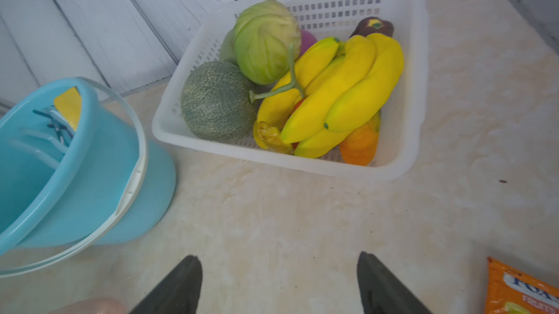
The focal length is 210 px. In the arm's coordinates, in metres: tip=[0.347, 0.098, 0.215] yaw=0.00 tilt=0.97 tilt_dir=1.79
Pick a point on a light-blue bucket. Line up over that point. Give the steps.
Light-blue bucket: pixel (44, 206)
Going straight down, the gripper lands at: (329, 256)
Gap right in the image ≈ -0.239 m
Gap up in the image ≈ 0.037 m
Image right, in the arm's axes = (cos(yaw), sin(yaw)) = (cos(0.00), sin(0.00)) = (1.000, 0.000)
Image up, in the arm's axes = (-sin(yaw), cos(yaw)) = (0.000, 1.000)
Move = gap right × image right + gap up × image up = -0.239 × (1.000, 0.000) + 0.037 × (0.000, 1.000) = (-0.239, 0.037) m
New position = tip + move = (0.347, 0.098) + (-0.239, 0.037) = (0.108, 0.135) m
Length of the move = √((-0.239)² + 0.037²) = 0.242 m
Lined up before moving (within 0.02 m)? 0.242 ≥ 0.02, so no
